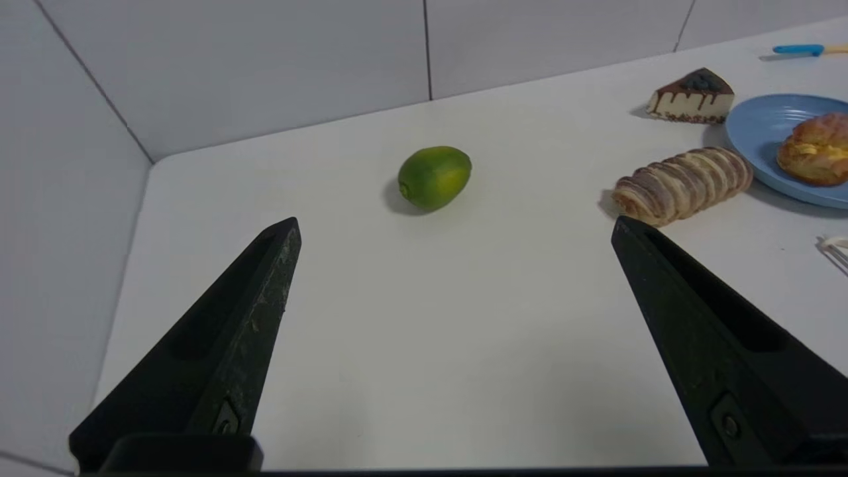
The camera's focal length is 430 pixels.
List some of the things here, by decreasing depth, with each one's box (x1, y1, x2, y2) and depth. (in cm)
- blue handled utensil: [772, 44, 848, 56]; 62.2 cm
- chocolate cake slice: [647, 68, 734, 124]; 52.6 cm
- blue plate: [725, 94, 848, 209]; 52.2 cm
- golden brown pastry: [777, 113, 848, 186]; 44.5 cm
- golden brown pastry: [612, 147, 753, 227]; 42.7 cm

